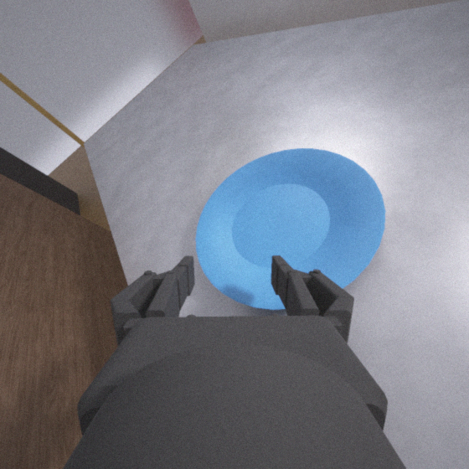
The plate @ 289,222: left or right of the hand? Right
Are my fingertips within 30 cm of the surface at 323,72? No
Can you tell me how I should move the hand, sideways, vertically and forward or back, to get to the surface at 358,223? Right 11.8 cm, then up 3.5 cm, then forward 2.6 cm
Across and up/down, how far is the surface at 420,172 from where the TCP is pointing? Right 18.9 cm, then up 8.3 cm
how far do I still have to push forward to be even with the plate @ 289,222 6.9 cm
